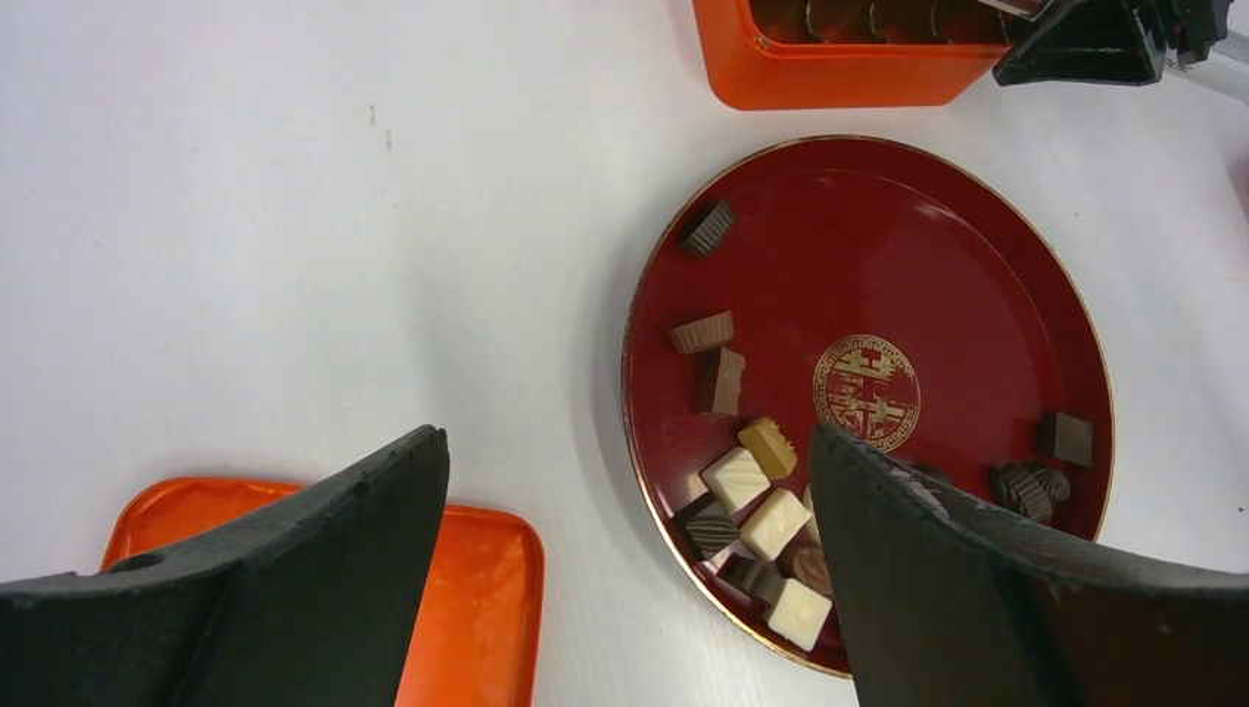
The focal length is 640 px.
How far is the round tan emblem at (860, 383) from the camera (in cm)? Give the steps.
Real span ≈ 6.8 cm
Endpoints: (818, 361), (917, 413)
Span in the image = √((917 - 818)² + (413 - 361)²) = 112 px
Distance from the camera = focal length × real span / span in the image = 640 × 6.8 / 112 = 38.9 cm
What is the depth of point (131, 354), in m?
0.290
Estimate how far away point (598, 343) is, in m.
0.341
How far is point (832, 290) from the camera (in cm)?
37.6
